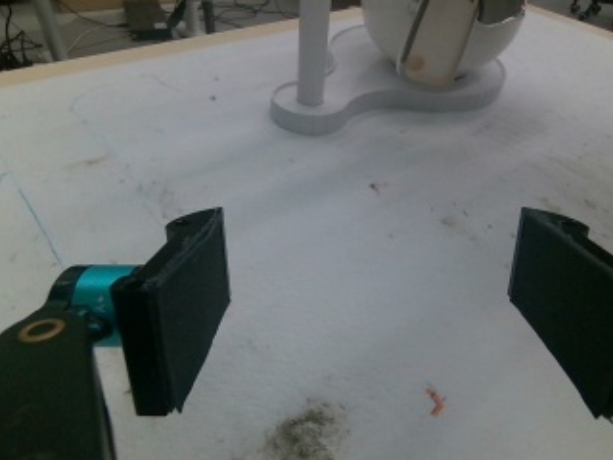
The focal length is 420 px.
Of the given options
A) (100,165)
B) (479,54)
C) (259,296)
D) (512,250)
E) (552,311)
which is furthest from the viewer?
(479,54)

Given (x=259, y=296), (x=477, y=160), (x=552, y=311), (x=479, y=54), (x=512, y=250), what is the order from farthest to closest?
(x=479, y=54)
(x=477, y=160)
(x=512, y=250)
(x=259, y=296)
(x=552, y=311)

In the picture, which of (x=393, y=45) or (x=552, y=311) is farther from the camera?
(x=393, y=45)

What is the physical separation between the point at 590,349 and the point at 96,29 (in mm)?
2395

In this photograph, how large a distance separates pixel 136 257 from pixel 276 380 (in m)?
0.10

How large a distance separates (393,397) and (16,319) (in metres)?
0.17

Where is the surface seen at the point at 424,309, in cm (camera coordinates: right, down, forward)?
(5.8, 3.9, 19.9)

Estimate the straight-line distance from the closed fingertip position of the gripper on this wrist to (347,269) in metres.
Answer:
0.10

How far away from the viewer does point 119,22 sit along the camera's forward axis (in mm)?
2099

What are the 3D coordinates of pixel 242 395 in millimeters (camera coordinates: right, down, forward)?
(-25, 66, 167)

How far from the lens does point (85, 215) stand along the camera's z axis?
9.27 inches

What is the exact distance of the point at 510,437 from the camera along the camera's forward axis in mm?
157

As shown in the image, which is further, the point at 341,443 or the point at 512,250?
the point at 512,250

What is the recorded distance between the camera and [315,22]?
27.3 centimetres

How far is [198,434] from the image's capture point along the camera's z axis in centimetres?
15.6

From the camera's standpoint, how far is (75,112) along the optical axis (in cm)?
31.0

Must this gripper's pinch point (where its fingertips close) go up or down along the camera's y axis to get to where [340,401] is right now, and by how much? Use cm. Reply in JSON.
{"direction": "down", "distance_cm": 6.1}

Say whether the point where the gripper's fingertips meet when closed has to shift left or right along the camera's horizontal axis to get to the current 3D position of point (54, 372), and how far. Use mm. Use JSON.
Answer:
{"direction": "left", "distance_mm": 50}

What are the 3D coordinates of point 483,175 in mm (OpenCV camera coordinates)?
(123, -38, 281)

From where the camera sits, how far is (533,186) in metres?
0.28

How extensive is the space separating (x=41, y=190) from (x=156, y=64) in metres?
0.18

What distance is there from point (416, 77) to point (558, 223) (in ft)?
0.96

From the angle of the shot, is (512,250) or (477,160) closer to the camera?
(512,250)

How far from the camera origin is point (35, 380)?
56mm

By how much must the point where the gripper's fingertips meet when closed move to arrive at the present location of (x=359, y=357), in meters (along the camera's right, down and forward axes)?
(0.006, 0.048, 0.067)

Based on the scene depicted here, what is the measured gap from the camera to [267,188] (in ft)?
0.85

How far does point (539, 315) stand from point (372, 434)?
0.300ft
